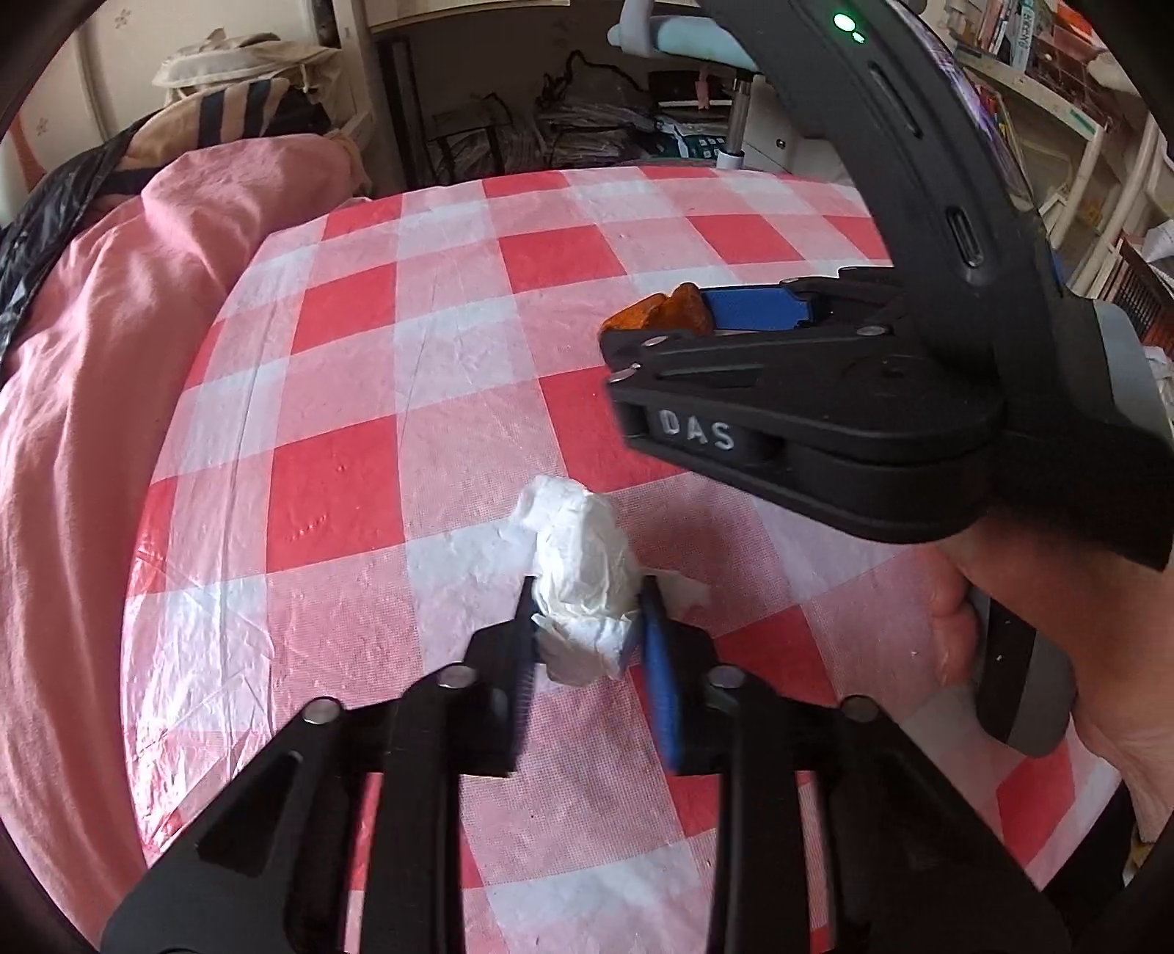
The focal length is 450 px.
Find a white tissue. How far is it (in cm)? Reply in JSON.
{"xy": [588, 574], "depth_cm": 10.5}
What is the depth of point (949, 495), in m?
0.05
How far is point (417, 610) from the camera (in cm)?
12.2
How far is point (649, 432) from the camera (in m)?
0.10
